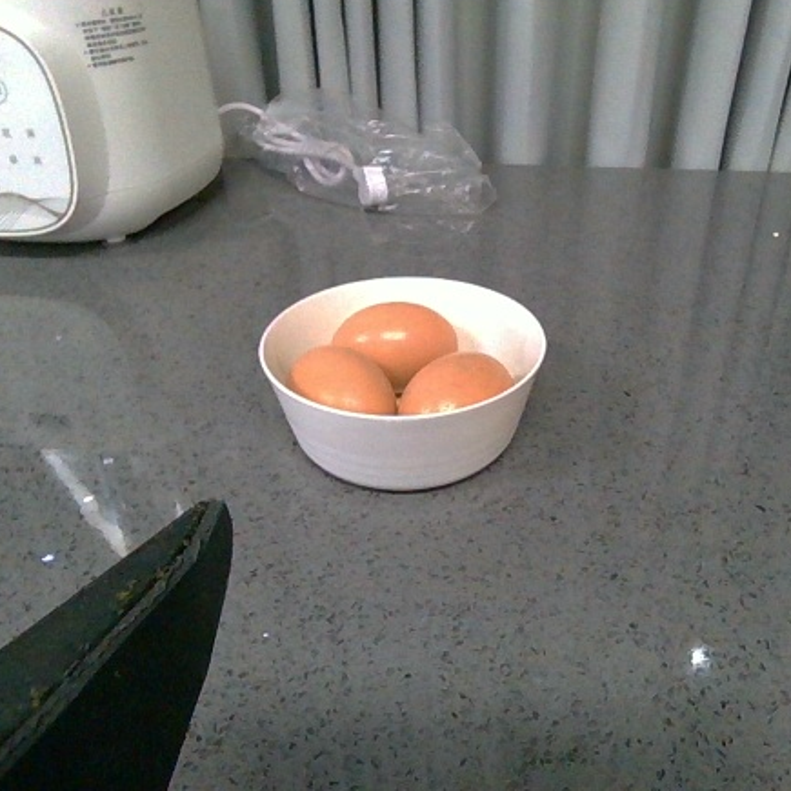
Work out how far the white bowl at (393, 453) is from the smooth orange-brown egg at (459, 380). Measure in m. Leave out the unit.
Answer: 0.038
What's the end-to-end length of the smooth orange-brown egg at (459, 380)? Measure in m. Leave out the unit.
Answer: 0.044
